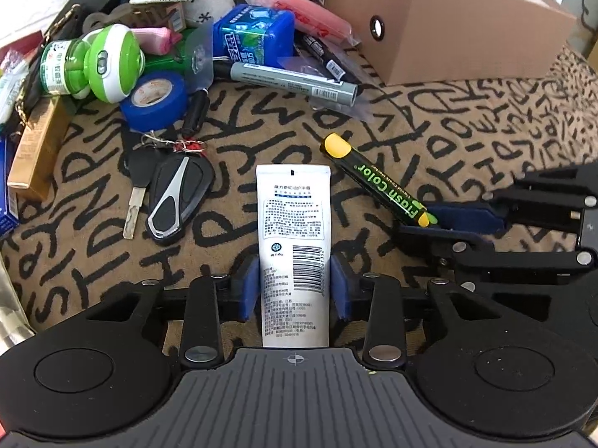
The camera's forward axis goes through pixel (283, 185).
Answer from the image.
Question: Along the camera axes (x right, y down, z forward), how far is the barcode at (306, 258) from the camera in each direction? Give signed values in cm.
Answer: (0.7, 3.3, 14.5)

Question: Locate the white tube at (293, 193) in 3D relative to the camera. Output x, y, z in cm, where the axes are x right, y down, z forward.
Answer: (0.0, 0.3, 16.2)

